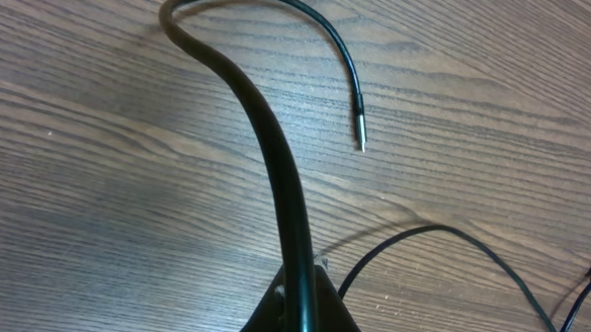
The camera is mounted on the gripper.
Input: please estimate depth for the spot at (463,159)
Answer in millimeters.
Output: about 274 mm
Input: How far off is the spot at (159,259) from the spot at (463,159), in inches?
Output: about 9.9 in
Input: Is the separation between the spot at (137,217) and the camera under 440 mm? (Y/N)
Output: Y
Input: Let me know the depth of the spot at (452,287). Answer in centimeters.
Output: about 29.0 cm
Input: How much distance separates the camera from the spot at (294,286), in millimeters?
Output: about 68 mm
